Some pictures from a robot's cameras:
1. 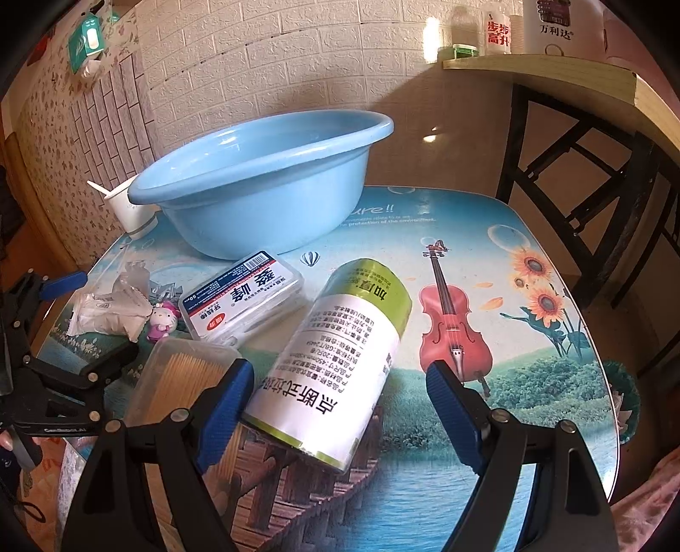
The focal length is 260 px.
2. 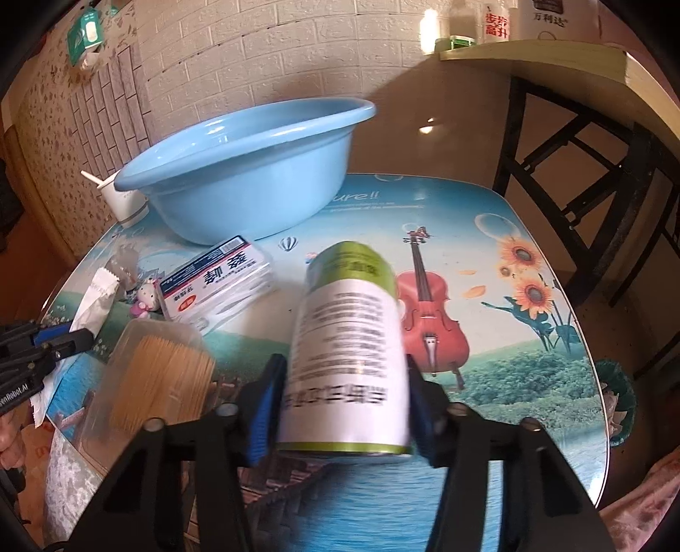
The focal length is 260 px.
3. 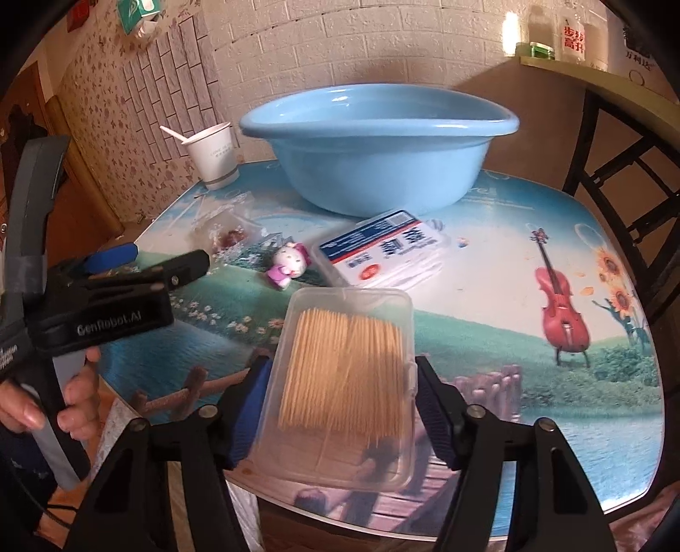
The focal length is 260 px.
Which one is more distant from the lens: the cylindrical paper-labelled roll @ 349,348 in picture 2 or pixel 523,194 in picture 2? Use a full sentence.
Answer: Of the cylindrical paper-labelled roll @ 349,348 in picture 2 and pixel 523,194 in picture 2, the one with the larger depth is pixel 523,194 in picture 2.
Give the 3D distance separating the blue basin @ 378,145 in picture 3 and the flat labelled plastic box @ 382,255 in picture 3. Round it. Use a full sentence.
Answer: The direct distance between the blue basin @ 378,145 in picture 3 and the flat labelled plastic box @ 382,255 in picture 3 works out to 0.07 m.
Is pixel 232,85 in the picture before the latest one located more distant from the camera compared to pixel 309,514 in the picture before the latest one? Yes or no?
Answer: yes
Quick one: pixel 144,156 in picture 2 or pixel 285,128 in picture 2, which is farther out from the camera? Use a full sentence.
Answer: Of pixel 285,128 in picture 2 and pixel 144,156 in picture 2, the one farther from the camera is pixel 144,156 in picture 2.
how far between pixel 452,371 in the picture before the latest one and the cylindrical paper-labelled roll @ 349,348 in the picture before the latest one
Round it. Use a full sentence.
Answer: From pixel 452,371 in the picture before the latest one to the cylindrical paper-labelled roll @ 349,348 in the picture before the latest one it is 0.07 m.
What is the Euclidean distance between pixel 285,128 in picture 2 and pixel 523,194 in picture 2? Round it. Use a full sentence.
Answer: Measured in 3D, the distance from pixel 285,128 in picture 2 to pixel 523,194 in picture 2 is 0.79 m.
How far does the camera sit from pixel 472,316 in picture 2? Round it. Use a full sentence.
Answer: The camera depth at pixel 472,316 in picture 2 is 0.15 m.
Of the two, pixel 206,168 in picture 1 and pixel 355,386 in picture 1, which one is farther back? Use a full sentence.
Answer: Of pixel 206,168 in picture 1 and pixel 355,386 in picture 1, the one with the larger depth is pixel 206,168 in picture 1.
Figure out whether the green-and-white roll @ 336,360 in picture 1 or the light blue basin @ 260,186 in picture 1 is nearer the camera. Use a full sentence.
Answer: Of the two, the light blue basin @ 260,186 in picture 1 and the green-and-white roll @ 336,360 in picture 1, the one nearest the camera is the green-and-white roll.
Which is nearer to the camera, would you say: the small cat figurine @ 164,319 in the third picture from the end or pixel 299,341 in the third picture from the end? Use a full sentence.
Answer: Between the small cat figurine @ 164,319 in the third picture from the end and pixel 299,341 in the third picture from the end, the one that comes first in depth is pixel 299,341 in the third picture from the end.
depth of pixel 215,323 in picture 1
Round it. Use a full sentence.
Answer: Looking through the camera, pixel 215,323 in picture 1 is about 0.14 m away.
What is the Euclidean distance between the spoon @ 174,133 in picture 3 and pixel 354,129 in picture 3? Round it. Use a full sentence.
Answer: The direct distance between the spoon @ 174,133 in picture 3 and pixel 354,129 in picture 3 works out to 0.31 m.
